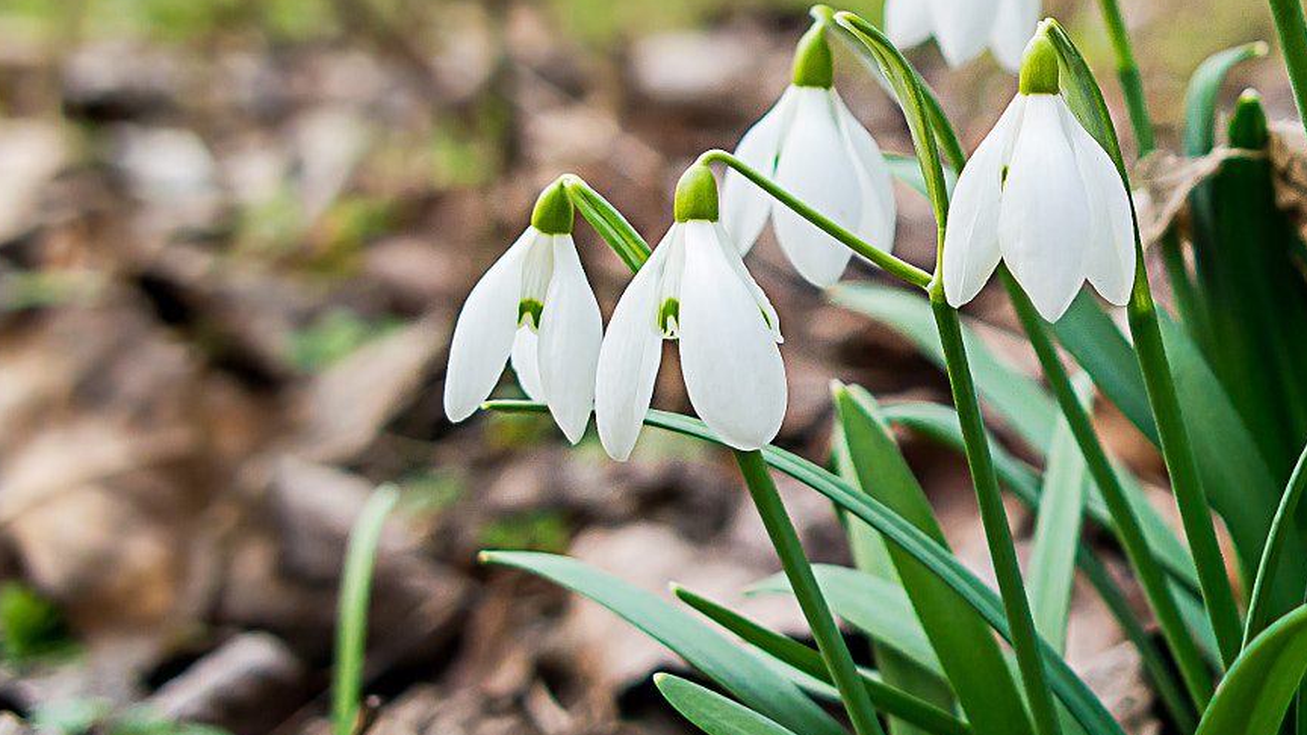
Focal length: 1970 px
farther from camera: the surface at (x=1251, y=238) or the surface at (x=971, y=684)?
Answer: the surface at (x=1251, y=238)
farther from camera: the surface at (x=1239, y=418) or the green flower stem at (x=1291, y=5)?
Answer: the surface at (x=1239, y=418)
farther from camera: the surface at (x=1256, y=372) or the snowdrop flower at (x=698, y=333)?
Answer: the surface at (x=1256, y=372)
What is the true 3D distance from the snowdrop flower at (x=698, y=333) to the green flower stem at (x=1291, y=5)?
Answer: 5.9 centimeters
